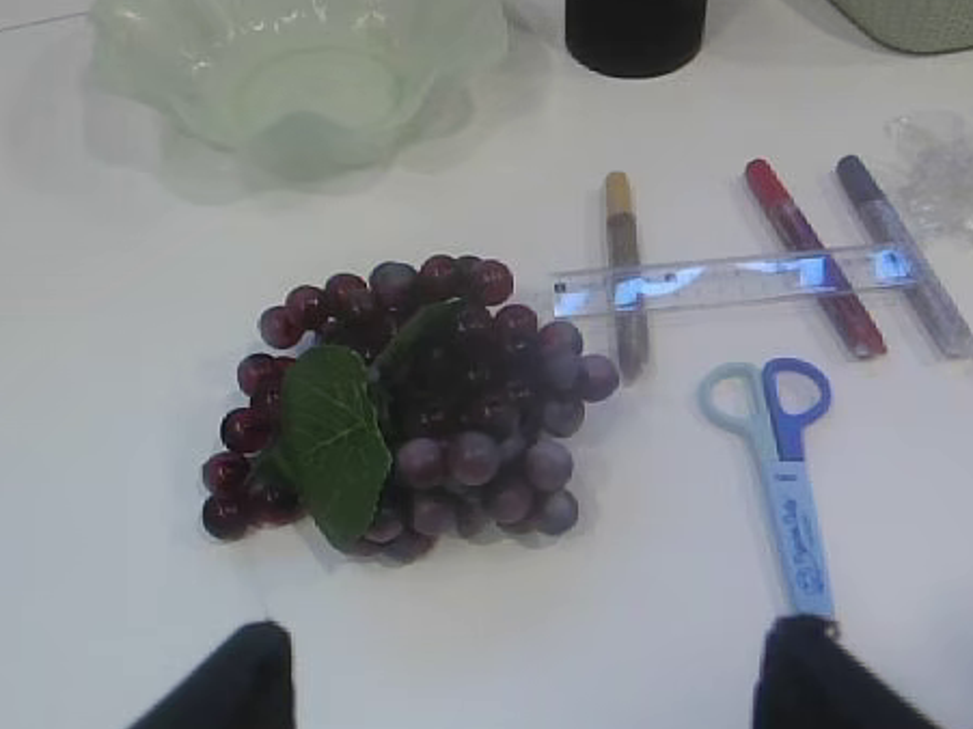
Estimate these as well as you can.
[request] To help a person at the camera spot the green leaf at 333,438, should I tell them it's left or right of the blue scissors handle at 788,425?
[reply] left
[request] If the arm must grab whichever item is horizontally nearer the right edge of the image, which does it take, the grape at 475,458 or the blue scissors handle?
[reply] the blue scissors handle
[request] Is there more horizontal room between the green leaf and the right edge of the photo than between it and the left edge?
[reply] yes
